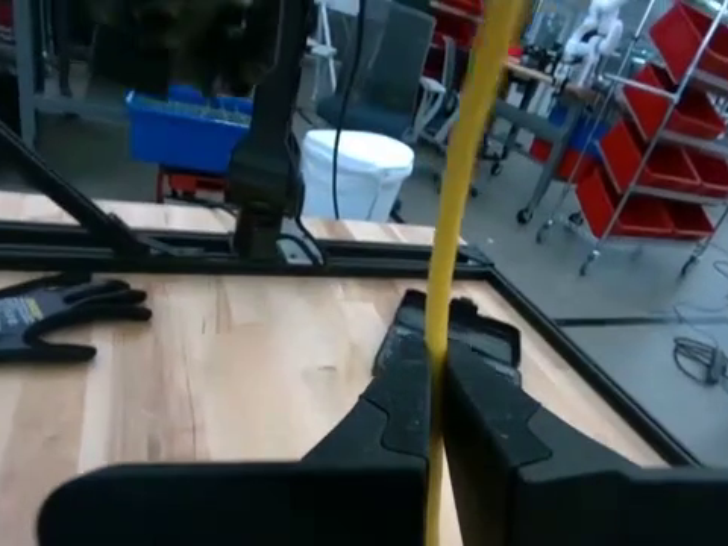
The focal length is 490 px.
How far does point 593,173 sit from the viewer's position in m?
3.012

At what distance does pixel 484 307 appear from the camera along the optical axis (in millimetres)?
688

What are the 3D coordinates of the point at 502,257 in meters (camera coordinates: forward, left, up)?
(2.860, -0.822, 0.093)

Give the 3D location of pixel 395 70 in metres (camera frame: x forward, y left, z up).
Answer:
(2.846, -0.185, 1.176)

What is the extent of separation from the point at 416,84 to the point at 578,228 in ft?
4.721

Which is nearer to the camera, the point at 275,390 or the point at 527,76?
the point at 275,390

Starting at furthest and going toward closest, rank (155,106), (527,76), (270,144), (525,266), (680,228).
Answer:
(527,76)
(680,228)
(525,266)
(155,106)
(270,144)

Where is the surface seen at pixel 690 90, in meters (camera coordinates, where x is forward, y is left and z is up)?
(2.591, -1.799, 1.006)

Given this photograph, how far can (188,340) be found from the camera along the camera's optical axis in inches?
19.05

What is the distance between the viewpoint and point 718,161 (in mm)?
2966

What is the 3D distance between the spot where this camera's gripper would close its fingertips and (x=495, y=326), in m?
0.536

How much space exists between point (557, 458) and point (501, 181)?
14.778ft

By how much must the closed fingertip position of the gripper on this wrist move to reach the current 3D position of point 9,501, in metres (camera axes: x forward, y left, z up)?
(0.209, 0.239, -0.125)

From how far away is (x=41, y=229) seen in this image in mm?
549

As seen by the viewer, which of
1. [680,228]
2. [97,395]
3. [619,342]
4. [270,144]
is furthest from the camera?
[680,228]

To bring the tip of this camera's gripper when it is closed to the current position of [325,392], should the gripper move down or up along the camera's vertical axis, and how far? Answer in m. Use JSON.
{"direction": "down", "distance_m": 0.094}

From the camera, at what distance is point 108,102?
91.65 inches

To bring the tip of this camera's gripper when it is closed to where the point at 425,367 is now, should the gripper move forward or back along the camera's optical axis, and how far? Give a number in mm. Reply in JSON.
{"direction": "back", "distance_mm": 20}

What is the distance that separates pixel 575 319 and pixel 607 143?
1.220 metres

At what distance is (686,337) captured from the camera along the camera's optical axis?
254.9cm

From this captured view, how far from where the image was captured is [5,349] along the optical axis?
406 mm

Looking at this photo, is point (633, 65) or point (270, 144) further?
point (633, 65)

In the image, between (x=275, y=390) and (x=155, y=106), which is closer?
(x=275, y=390)

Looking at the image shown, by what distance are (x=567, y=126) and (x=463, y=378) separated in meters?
3.512

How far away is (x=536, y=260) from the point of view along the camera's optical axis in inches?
116.08

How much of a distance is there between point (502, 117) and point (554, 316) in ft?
6.035

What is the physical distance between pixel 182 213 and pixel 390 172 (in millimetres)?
1163
